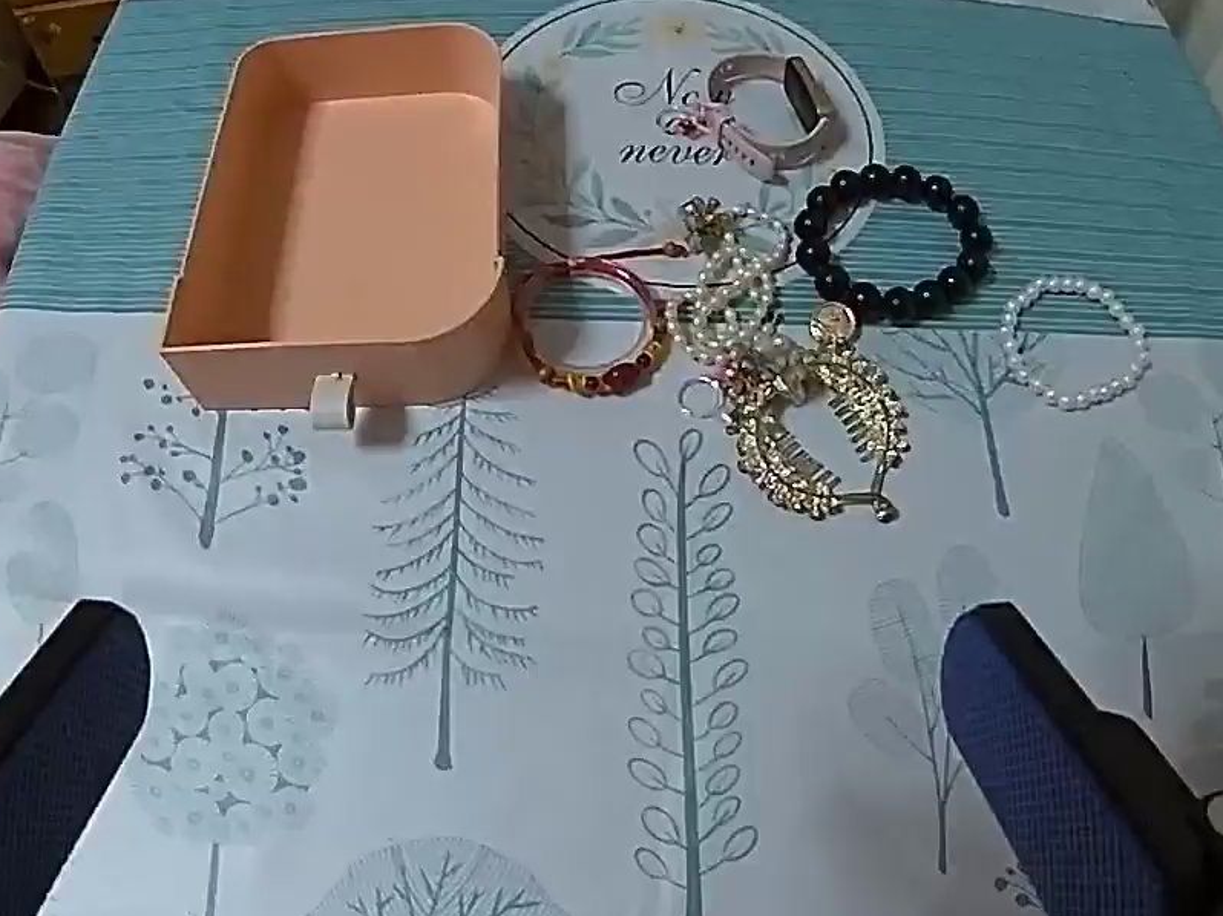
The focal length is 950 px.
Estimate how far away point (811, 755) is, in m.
0.30
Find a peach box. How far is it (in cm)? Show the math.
Position in the image: (348, 222)
Opposite edges: (194, 221), (502, 212)
Apparent span = sqrt((502 - 194)^2 + (221 - 212)^2) = 308 px
Physical span ≈ 13.6 cm
Depth = focal length * physical span / apparent span = 950 * 13.6 / 308 = 41.9 cm
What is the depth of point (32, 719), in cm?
8.0
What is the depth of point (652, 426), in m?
0.36
